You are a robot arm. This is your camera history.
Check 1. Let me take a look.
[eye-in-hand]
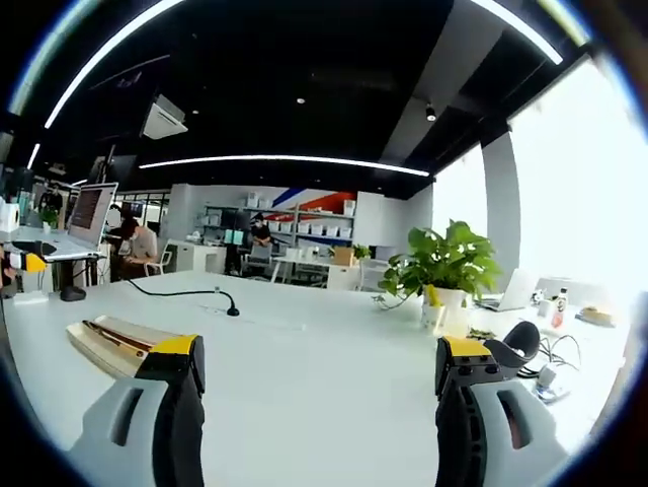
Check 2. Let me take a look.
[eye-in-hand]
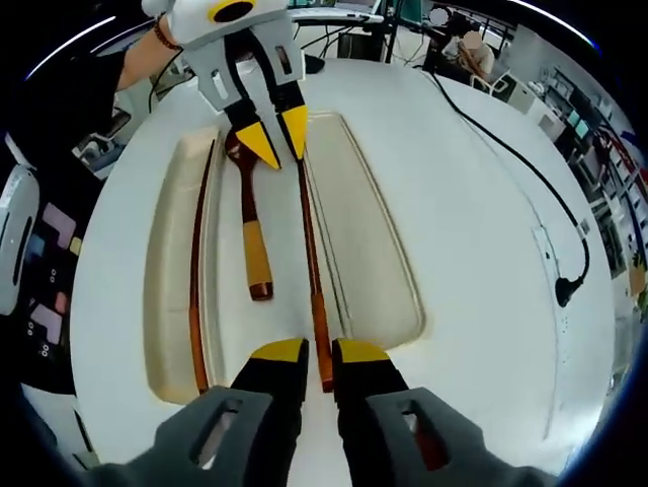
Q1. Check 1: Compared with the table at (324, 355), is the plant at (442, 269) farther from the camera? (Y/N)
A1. Y

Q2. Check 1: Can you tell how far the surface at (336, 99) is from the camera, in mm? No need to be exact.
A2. 2364 mm from the camera.

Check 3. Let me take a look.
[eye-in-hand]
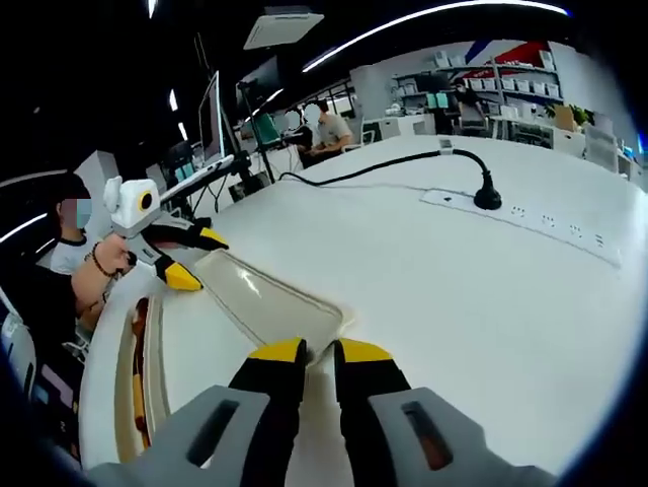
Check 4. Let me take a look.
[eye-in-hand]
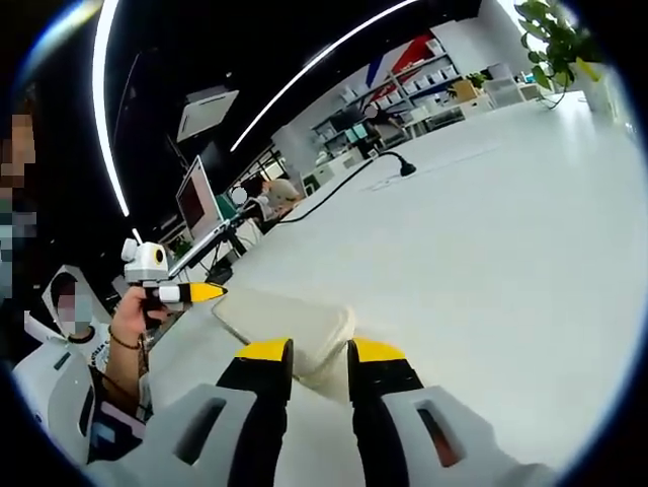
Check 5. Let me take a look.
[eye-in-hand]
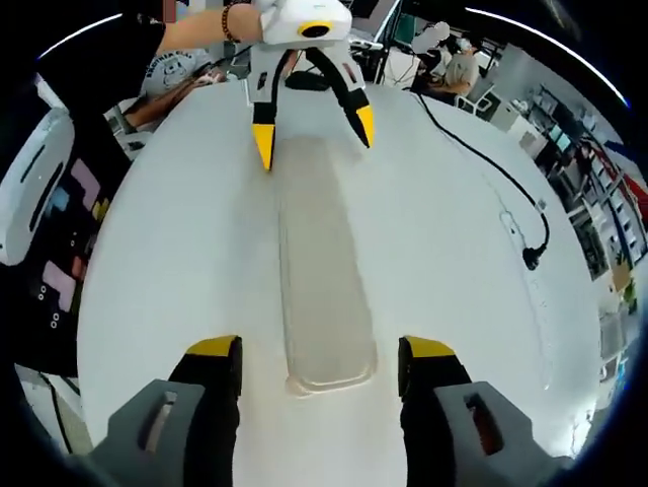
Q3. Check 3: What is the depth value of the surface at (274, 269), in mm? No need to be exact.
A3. The surface at (274, 269) sits about 217 mm away.

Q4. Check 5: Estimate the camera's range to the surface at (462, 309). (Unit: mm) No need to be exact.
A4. Around 168 mm.

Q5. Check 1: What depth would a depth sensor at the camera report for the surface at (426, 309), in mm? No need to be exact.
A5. The camera is 598 mm from the surface at (426, 309).

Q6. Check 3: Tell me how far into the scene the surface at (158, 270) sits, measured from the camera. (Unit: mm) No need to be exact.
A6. 202 mm.

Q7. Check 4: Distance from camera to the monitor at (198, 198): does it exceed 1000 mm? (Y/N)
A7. N

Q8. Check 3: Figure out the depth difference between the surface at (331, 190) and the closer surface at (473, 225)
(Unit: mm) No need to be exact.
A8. Just about 201 mm.

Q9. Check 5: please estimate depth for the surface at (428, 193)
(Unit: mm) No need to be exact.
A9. I'd estimate 240 mm.

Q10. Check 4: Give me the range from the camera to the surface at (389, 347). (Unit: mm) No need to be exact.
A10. Maybe 90 mm.

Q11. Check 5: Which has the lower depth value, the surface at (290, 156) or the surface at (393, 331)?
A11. Pretty sure it's the surface at (393, 331).

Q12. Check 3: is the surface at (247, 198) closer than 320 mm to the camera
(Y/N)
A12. N

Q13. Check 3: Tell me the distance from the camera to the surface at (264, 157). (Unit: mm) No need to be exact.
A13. 1627 mm, roughly.

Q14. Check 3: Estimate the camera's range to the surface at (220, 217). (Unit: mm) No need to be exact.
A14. I'd say 473 mm.

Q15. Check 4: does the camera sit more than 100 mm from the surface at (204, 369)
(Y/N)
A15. Y

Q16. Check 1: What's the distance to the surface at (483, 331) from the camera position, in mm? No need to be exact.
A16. The depth is 492 mm.

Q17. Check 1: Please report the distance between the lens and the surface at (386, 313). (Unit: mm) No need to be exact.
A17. The surface at (386, 313) sits about 731 mm away.

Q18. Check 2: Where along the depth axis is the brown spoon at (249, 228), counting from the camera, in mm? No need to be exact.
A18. Looks like 143 mm.

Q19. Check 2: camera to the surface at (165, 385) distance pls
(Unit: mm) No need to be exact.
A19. About 94 mm from the camera.

